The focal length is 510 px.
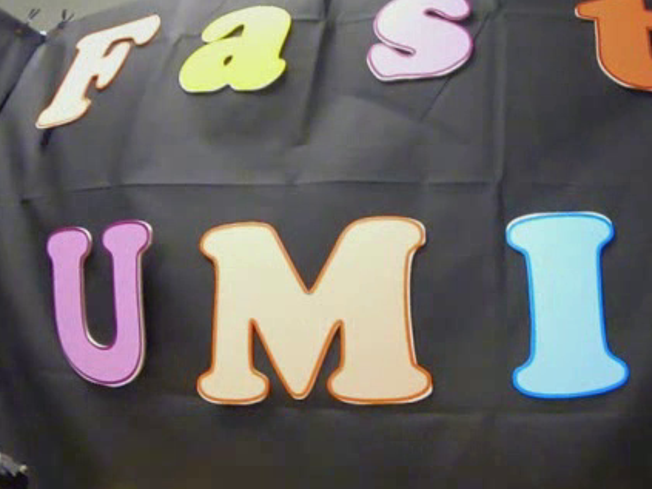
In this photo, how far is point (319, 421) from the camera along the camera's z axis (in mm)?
703

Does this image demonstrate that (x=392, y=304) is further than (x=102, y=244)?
No

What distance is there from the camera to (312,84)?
86.9 cm

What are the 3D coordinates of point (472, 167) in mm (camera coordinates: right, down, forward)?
(227, -143, 760)

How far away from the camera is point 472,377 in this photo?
66.7 centimetres

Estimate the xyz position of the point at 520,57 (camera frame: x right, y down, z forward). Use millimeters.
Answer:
(319, -393, 792)

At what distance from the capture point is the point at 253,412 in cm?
73.5

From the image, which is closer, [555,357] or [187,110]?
[555,357]

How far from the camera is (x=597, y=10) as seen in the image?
78.2cm

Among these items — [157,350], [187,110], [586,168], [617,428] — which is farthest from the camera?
[187,110]

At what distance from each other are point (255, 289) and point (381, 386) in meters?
0.257

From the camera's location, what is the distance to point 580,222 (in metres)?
0.684

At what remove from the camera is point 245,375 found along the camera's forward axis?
74.4 cm

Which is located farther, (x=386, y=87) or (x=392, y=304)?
(x=386, y=87)

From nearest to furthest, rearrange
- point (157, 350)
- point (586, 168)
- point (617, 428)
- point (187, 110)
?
1. point (617, 428)
2. point (586, 168)
3. point (157, 350)
4. point (187, 110)

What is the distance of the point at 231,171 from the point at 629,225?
66.5 cm

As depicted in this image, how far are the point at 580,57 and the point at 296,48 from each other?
530 millimetres

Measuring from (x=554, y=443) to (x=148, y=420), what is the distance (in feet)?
2.182

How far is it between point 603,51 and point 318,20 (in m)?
0.553

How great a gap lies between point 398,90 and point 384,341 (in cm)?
48.4

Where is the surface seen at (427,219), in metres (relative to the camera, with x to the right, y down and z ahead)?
(0.155, -0.044, 0.753)

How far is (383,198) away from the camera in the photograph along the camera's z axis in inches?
30.68

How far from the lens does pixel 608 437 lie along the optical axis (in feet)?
1.925
